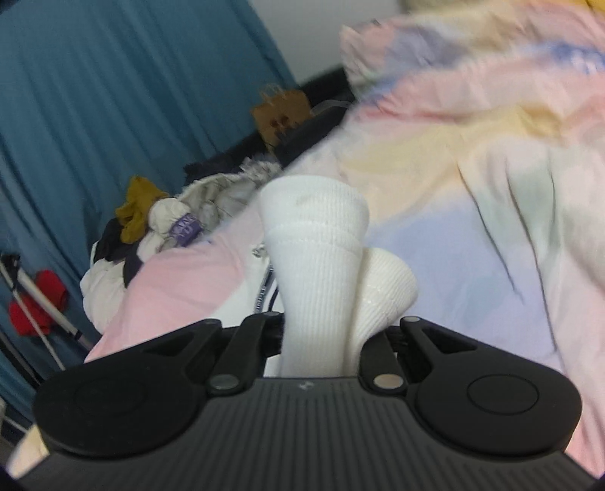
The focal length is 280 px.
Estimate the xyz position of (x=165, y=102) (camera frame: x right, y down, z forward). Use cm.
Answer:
(-79.2, -75.1, 129.3)

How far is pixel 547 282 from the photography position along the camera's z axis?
0.551 ft

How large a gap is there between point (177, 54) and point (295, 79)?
82.2 centimetres

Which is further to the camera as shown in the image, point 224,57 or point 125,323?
point 224,57

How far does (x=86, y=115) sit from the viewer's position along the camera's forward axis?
3.341 ft

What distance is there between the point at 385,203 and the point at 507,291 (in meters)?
0.18

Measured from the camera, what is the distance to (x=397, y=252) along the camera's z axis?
27.6cm

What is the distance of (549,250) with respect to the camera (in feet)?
0.59

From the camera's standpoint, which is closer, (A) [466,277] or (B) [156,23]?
(A) [466,277]

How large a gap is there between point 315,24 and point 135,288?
1609 millimetres

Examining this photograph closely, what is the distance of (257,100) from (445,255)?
1719mm

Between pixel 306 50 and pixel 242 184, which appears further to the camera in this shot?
pixel 306 50

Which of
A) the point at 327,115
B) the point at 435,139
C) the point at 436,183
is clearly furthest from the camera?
the point at 327,115

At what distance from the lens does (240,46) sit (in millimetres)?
1495

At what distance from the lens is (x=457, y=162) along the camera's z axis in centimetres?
30.4

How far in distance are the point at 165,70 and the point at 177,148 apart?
48.8 cm

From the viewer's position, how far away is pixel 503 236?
8.71 inches

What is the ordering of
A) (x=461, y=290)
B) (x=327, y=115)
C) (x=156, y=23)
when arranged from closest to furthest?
(x=461, y=290)
(x=327, y=115)
(x=156, y=23)

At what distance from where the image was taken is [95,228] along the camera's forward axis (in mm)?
1142

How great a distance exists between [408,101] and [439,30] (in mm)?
229

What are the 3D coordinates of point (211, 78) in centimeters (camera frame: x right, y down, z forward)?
(-58.2, -95.5, 142.4)

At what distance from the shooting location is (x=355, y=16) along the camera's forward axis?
109.4cm

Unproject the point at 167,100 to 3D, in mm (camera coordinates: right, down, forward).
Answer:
(-788, -767, 1297)
